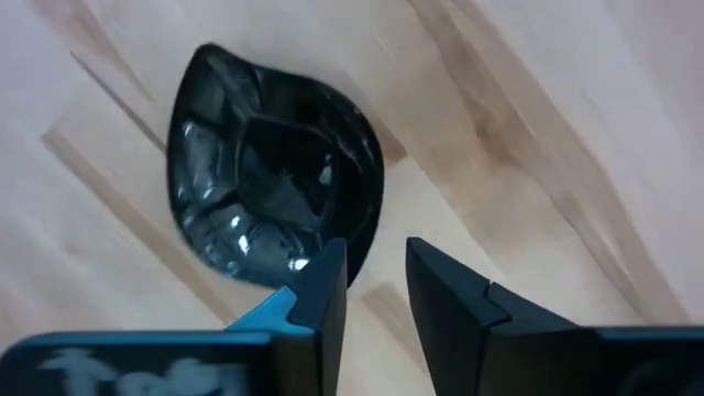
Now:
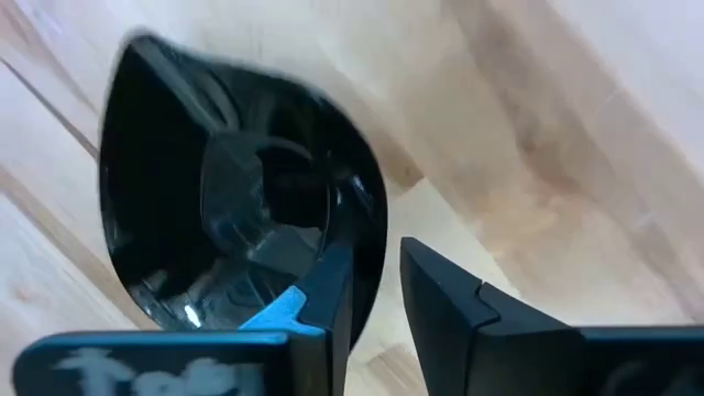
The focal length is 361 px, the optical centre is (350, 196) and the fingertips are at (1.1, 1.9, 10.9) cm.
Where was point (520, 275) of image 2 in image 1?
[477, 229]
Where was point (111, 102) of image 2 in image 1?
[179, 94]
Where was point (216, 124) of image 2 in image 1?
[252, 110]
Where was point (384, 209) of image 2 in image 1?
[381, 177]
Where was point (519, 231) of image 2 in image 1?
[476, 195]
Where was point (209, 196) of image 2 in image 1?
[242, 164]
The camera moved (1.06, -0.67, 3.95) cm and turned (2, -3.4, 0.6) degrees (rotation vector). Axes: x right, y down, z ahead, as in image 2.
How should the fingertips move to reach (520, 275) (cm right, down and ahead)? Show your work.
Match in image 1: (477, 229)
Lens distortion: small
Corrected for the turn = (477, 229) rotated by (-2, 3.4, -0.6) degrees = (503, 241)
Disparity in y = 241 - 275 = -34 px
Pixels from centre = 241 - 196 = 45 px
Depth = (focal length × move down - pixels from centre × move ahead) / disparity = (361 × (-0.67) - 45 × 3.95) / (-34) = (-241.87 - 177.75) / (-34) = -419.62 / (-34) = 12.3 cm
Right of the camera = (x - centre x) × depth / focal length = (520 - 350) × 12.3 / 361 = 5.8 cm
Down from the camera = (y - centre y) × depth / focal length = (275 - 196) × 12.3 / 361 = 2.7 cm
Offset = (right, down, depth) - fingertips = (5.8, 2.7, 12.3) - (1.1, 1.9, 10.9) = (4.7, 0.8, 1.4) cm
Between the fingers? maybe
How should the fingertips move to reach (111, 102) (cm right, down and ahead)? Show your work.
Match in image 1: (179, 94)
Lens distortion: small
Corrected for the turn = (179, 94) rotated by (-2, 3.4, -0.6) degrees = (205, 112)
Disparity in x = 205 - 111 = 94 px
Pixels from centre = 205 - 350 = -145 px
Depth = (focal length × move right - pixels from centre × move ahead) / disparity = (361 × 1.06 - (-145) × 3.95) / 94 = (382.66 - (-572.75)) / 94 = 955.41 / 94 = 10.2 cm
Right of the camera = (x - centre x) × depth / focal length = (111 - 350) × 10.2 / 361 = -6.8 cm
Down from the camera = (y - centre y) × depth / focal length = (102 - 196) × 10.2 / 361 = -2.7 cm
Offset = (right, down, depth) - fingertips = (-6.8, -2.7, 10.2) - (1.1, 1.9, 10.9) = (-7.9, -4.6, -0.7) cm
Between the fingers? no
